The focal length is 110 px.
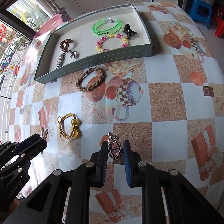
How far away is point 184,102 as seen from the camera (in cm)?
14.9

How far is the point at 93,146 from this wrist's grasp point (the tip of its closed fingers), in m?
0.069

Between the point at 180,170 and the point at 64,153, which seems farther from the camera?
the point at 64,153

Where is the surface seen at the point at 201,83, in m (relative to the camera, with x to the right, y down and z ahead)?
(0.167, -0.057, 0.140)

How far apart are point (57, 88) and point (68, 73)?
4.5cm

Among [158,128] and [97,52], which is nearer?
[158,128]

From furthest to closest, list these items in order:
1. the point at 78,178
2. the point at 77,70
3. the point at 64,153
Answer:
1. the point at 77,70
2. the point at 64,153
3. the point at 78,178

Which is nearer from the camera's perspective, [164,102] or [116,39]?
[164,102]

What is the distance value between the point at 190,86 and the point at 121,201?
0.252m

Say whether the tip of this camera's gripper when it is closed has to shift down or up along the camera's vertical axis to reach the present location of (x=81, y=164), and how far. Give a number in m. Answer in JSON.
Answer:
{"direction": "down", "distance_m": 0.057}

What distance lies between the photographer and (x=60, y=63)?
0.237 m

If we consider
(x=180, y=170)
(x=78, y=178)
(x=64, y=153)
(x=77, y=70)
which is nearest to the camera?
(x=78, y=178)

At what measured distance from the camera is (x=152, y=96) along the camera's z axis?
0.549ft

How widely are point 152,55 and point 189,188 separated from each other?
0.706 feet

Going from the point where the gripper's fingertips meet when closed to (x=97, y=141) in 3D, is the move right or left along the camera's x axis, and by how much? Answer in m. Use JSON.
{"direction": "left", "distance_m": 0.031}

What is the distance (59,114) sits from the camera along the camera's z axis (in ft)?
0.709

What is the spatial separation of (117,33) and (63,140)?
0.277m

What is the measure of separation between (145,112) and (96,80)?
0.111 metres

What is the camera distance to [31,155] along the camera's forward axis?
11.6 centimetres

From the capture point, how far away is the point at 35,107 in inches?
9.78

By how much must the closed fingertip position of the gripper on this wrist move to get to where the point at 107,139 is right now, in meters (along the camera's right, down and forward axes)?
(-0.013, 0.003, 0.049)

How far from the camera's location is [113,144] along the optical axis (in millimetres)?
127

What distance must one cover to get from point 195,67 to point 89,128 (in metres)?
0.242

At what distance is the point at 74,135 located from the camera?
0.619ft

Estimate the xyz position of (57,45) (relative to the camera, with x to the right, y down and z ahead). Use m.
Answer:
(-0.183, -0.225, 0.272)

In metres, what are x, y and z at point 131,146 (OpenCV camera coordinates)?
(0.032, 0.055, 0.163)

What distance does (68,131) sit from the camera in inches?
7.93
